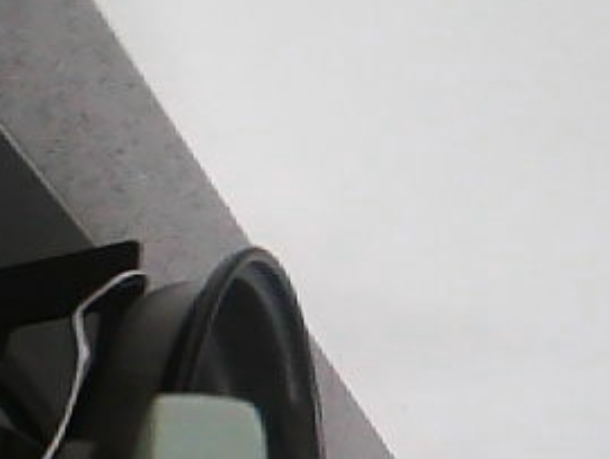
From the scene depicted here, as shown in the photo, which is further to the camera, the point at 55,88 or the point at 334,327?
the point at 334,327

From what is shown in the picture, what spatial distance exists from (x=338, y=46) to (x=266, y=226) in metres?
0.12

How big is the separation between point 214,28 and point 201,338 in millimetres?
273

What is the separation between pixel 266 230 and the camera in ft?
1.80

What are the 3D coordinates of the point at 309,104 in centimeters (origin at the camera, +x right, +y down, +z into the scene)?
(0.2, -5.4, 47.9)

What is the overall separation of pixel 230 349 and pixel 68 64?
197 millimetres

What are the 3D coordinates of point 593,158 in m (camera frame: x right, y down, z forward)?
(0.122, -0.030, 0.487)

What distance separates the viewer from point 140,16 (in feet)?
1.48

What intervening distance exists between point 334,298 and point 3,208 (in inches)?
10.33

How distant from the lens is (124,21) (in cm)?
45.2

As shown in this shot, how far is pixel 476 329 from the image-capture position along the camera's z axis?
0.60 m

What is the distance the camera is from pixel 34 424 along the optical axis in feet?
1.05

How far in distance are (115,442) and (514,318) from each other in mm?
430

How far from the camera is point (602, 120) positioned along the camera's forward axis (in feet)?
1.54

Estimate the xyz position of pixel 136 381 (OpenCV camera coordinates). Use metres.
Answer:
(-0.030, 0.027, 0.190)

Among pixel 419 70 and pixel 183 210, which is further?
pixel 183 210

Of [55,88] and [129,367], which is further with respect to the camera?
[55,88]

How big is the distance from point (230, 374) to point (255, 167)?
0.855 feet

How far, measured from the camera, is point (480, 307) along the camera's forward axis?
0.58 meters

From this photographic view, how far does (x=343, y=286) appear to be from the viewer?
0.58 m

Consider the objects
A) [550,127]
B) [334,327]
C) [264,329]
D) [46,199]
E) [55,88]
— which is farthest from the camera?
[334,327]

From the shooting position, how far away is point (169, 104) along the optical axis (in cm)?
48.6

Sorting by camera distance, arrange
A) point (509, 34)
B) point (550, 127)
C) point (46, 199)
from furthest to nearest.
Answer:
point (550, 127) > point (509, 34) > point (46, 199)
